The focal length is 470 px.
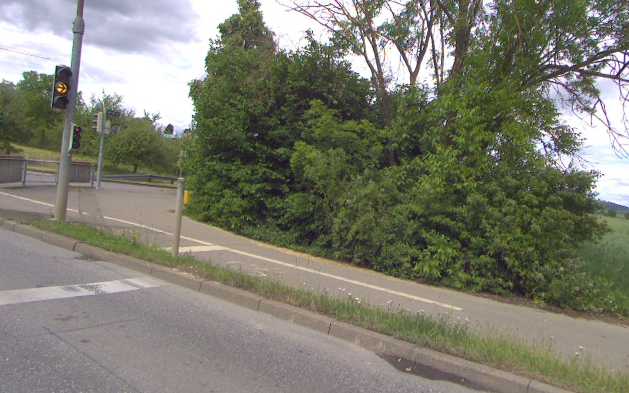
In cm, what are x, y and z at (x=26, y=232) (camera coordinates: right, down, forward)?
(-504, 61, 878)

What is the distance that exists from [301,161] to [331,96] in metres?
2.76

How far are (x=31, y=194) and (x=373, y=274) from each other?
12369 millimetres

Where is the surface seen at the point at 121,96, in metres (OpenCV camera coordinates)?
(-20.79, -10.40, 53.14)

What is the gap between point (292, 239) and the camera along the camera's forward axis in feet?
40.2

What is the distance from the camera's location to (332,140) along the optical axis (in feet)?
37.7

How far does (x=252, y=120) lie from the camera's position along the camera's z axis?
586 inches

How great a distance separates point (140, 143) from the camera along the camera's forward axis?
4756 cm

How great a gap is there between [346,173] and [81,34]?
6.35m

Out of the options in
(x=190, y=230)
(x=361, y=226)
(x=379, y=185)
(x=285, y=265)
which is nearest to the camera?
(x=285, y=265)

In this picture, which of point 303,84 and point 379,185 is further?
point 303,84

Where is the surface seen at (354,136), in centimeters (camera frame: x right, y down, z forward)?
(101, -146, 1185)

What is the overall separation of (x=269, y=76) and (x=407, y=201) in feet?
20.1

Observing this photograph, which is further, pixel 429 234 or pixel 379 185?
pixel 379 185

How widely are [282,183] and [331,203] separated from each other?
2.44m

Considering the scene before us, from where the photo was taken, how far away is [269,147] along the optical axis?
559 inches

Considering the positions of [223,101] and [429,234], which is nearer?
[429,234]

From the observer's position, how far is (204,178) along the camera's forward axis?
48.9 ft

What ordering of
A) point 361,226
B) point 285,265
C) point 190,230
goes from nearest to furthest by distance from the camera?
1. point 285,265
2. point 361,226
3. point 190,230

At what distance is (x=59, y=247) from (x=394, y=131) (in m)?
8.35

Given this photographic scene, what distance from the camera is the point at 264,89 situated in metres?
14.2

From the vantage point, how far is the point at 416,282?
9897 mm

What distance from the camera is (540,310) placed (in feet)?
28.8
